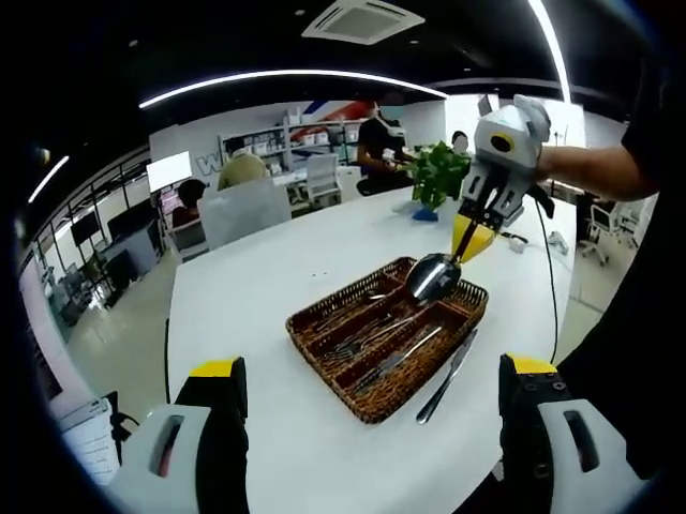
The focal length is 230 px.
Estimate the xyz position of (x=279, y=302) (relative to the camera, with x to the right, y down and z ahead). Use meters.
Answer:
(-0.216, 0.097, 0.538)

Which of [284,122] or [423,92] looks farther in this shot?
[423,92]

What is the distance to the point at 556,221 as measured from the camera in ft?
2.94

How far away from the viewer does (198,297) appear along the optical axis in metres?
0.57

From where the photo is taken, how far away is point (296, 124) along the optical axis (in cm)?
404.4

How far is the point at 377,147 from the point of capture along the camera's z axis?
150.8 cm

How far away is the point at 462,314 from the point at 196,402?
0.42 metres

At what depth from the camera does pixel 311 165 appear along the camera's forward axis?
8.151 ft

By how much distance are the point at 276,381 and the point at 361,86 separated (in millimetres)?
5802

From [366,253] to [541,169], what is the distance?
58.0 cm

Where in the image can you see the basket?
[401,382]

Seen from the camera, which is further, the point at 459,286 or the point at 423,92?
the point at 423,92

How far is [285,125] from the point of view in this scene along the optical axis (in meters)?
3.92

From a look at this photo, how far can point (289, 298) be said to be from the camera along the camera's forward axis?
55.0 centimetres

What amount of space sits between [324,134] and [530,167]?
17.528ft

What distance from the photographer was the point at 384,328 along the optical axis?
43.6 cm

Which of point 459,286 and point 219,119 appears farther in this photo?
point 219,119

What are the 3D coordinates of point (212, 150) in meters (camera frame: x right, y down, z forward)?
(-3.193, -2.382, 3.515)
